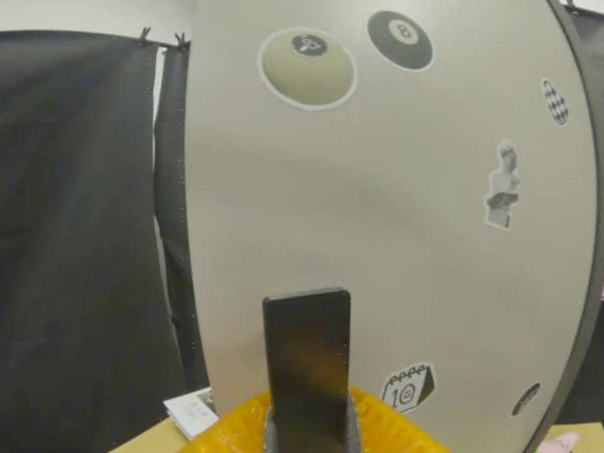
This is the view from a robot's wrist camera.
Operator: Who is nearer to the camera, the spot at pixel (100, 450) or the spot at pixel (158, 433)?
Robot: The spot at pixel (158, 433)
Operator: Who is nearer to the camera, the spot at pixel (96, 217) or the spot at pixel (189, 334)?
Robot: The spot at pixel (96, 217)
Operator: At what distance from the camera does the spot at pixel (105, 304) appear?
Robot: 40.0 inches
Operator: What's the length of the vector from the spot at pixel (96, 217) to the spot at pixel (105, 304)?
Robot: 13.4 inches
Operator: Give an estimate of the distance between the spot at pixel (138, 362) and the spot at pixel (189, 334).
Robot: 9.3 inches
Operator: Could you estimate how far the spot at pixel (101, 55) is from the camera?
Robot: 38.0 inches
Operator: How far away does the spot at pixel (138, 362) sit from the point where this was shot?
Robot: 42.4 inches
